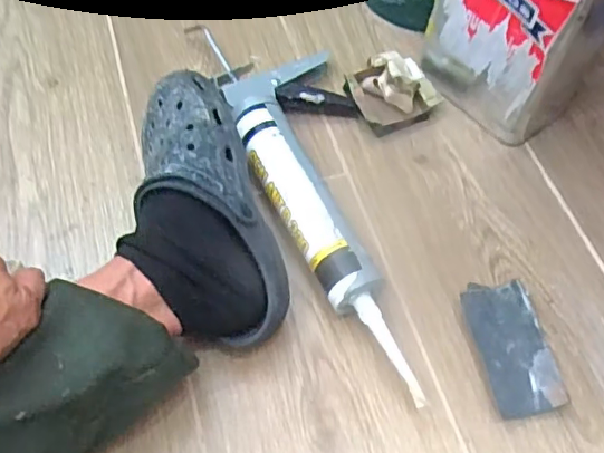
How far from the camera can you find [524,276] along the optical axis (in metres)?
0.598

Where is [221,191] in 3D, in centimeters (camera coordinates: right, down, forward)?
(-6.6, -2.9, 52.0)

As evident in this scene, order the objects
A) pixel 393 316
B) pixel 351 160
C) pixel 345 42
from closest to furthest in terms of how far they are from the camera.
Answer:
pixel 393 316
pixel 351 160
pixel 345 42

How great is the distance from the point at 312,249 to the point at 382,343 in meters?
0.101

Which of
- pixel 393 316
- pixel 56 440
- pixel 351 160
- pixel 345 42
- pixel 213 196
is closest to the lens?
pixel 56 440

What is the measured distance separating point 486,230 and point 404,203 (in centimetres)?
8.4

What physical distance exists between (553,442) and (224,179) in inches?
13.72

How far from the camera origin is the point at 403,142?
68.1cm

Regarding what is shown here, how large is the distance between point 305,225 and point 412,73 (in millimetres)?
245

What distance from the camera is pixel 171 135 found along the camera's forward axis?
56.1cm

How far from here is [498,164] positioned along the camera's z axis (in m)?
0.669

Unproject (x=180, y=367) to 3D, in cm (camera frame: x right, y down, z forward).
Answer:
(-8.8, 10.2, 46.1)

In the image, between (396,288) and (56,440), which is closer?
(56,440)

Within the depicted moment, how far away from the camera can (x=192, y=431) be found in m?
0.514

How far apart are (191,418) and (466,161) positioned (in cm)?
37.7

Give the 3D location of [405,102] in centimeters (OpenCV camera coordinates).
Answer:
(11.1, -13.3, 67.9)

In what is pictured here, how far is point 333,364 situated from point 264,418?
0.250 ft

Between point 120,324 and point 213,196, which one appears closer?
point 120,324

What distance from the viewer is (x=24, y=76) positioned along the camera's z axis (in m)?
0.706

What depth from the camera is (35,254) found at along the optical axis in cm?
58.8

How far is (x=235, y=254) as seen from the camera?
507 millimetres

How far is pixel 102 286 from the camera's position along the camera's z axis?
0.457 meters
